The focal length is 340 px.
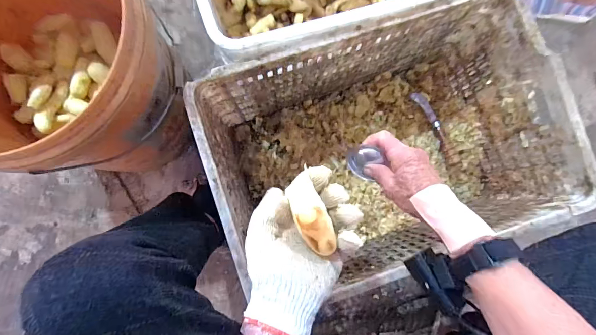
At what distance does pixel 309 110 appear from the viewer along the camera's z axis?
73.1 cm

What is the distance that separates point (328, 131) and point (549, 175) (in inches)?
15.50

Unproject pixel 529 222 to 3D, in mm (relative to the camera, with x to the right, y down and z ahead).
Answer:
(318, 76, 473)

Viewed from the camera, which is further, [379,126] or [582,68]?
[582,68]

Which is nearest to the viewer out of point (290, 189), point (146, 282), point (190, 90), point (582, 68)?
point (146, 282)

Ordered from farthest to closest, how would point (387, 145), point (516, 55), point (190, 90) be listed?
point (516, 55) > point (190, 90) > point (387, 145)

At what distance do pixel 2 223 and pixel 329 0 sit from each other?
2.694 feet

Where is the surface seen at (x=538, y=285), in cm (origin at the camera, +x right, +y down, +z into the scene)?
(21.5, 10.6, 30.8)

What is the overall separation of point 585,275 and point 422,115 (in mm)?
411

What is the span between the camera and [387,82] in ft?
2.416

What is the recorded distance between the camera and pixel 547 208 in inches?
19.97

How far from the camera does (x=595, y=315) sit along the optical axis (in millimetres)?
369

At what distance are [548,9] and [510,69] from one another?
0.346 metres

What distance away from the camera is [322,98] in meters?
0.736

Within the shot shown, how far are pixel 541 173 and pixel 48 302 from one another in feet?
2.203

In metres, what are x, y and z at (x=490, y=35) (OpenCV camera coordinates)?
(0.323, -0.221, 0.576)

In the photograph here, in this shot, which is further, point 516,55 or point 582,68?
point 582,68

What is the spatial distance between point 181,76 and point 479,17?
1.683 feet

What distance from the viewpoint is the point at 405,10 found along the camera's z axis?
0.500 metres

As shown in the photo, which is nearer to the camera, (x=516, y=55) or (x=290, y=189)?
(x=290, y=189)

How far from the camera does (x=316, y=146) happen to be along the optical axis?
695 mm

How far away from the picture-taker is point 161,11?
0.761 meters

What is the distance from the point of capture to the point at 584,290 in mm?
380
